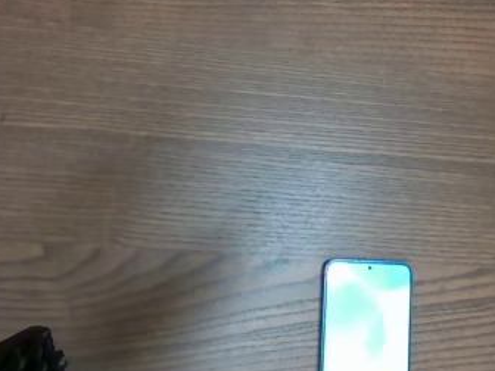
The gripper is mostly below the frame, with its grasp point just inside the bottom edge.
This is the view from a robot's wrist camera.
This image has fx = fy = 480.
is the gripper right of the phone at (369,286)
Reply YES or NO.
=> NO
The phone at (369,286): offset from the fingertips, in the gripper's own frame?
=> 6.5 cm to the right / 17.4 cm down / 24.6 cm forward
